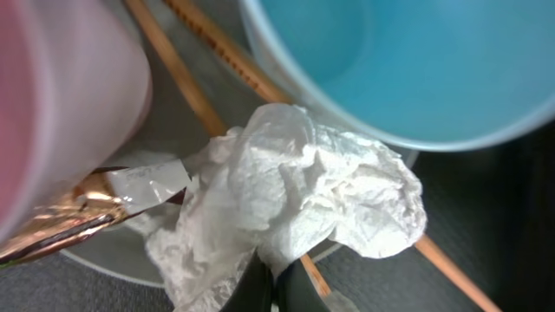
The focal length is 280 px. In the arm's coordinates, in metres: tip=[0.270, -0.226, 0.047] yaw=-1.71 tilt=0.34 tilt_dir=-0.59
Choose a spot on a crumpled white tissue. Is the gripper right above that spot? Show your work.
Crumpled white tissue: pixel (295, 191)
Spot straight below the gripper: (261, 206)
Offset right in the picture ≈ 0.006 m
Offset up in the picture ≈ 0.023 m
Picture right, in the arm's axes = (cos(yaw), sin(yaw)) = (cos(-1.71), sin(-1.71)) = (-0.139, -0.990)
Picture up, in the arm's axes = (-sin(yaw), cos(yaw)) = (0.990, -0.139)
Move = offset right · picture right + offset up · picture up = 0.006 · (-0.139, -0.990) + 0.023 · (0.990, -0.139) = (0.022, -0.009) m
New position = tip + move = (0.270, -0.226) + (0.022, -0.009) = (0.292, -0.235) m
Length of the move = √(0.022² + (-0.009)²) = 0.024 m
Lined up (within 0.02 m)? 0.024 ≥ 0.02, so no
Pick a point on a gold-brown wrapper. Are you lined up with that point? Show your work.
Gold-brown wrapper: pixel (61, 216)
Spot straight below the gripper: (261, 206)
Offset right in the picture ≈ -0.069 m
Offset up in the picture ≈ 0.015 m (as if seen from straight overhead; perspective puts the point's pixel below the landing spot)
Picture right, in the arm's axes = (cos(yaw), sin(yaw)) = (cos(-1.71), sin(-1.71)) = (-0.139, -0.990)
Picture up, in the arm's axes = (-sin(yaw), cos(yaw)) = (0.990, -0.139)
Move = offset right · picture right + offset up · picture up = -0.069 · (-0.139, -0.990) + 0.015 · (0.990, -0.139) = (0.024, 0.066) m
New position = tip + move = (0.270, -0.226) + (0.024, 0.066) = (0.294, -0.160) m
Length of the move = √(0.024² + 0.066²) = 0.070 m
Lined up (within 0.02 m)? 0.070 ≥ 0.02, so no
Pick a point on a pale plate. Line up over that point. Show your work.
Pale plate: pixel (103, 259)
Spot straight below the gripper: (261, 206)
Offset right in the picture ≈ -0.077 m
Offset up in the picture ≈ -0.024 m
Picture right, in the arm's axes = (cos(yaw), sin(yaw)) = (cos(-1.71), sin(-1.71)) = (-0.139, -0.990)
Picture up, in the arm's axes = (-sin(yaw), cos(yaw)) = (0.990, -0.139)
Move = offset right · picture right + offset up · picture up = -0.077 · (-0.139, -0.990) + (-0.024) · (0.990, -0.139) = (-0.013, 0.080) m
New position = tip + move = (0.270, -0.226) + (-0.013, 0.080) = (0.257, -0.146) m
Length of the move = √((-0.013)² + 0.080²) = 0.081 m
Already lined up (within 0.02 m)? 0.081 ≥ 0.02, so no
